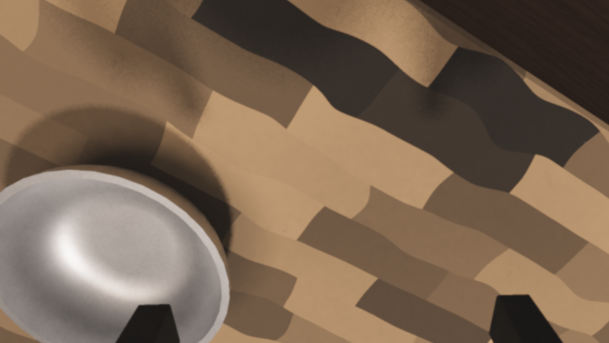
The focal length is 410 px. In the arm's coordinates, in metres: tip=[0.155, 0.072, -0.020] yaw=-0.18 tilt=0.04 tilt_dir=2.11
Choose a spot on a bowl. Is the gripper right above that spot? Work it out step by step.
Bowl: pixel (106, 256)
Going straight down, the gripper lands at: (334, 180)
Offset right in the picture ≈ -0.103 m
Offset up in the picture ≈ -0.033 m
Picture right, in the arm's axes = (cos(yaw), sin(yaw)) = (cos(-0.18), sin(-0.18)) = (0.984, -0.179)
Picture up, in the arm's axes = (-sin(yaw), cos(yaw)) = (0.179, 0.984)
Move = offset right × picture right + offset up × picture up = -0.103 × (0.984, -0.179) + (-0.033) × (0.179, 0.984) = (-0.107, -0.014) m
New position = tip + move = (0.155, 0.072) + (-0.107, -0.014) = (0.048, 0.058) m
Length of the move = √((-0.107)² + (-0.014)²) = 0.108 m
Lined up (within 0.02 m)? 0.108 ≥ 0.02, so no
